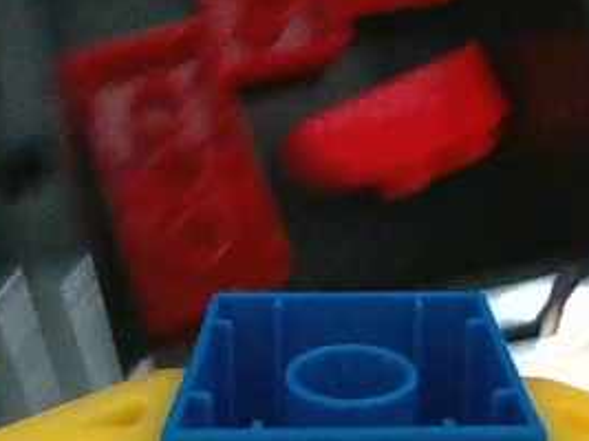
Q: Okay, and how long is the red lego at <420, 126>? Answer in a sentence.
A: I'd say 0.051 m.
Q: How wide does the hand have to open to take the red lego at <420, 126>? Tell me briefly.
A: 0.026 m or so.
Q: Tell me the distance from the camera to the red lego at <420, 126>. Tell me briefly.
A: Around 0.200 m.
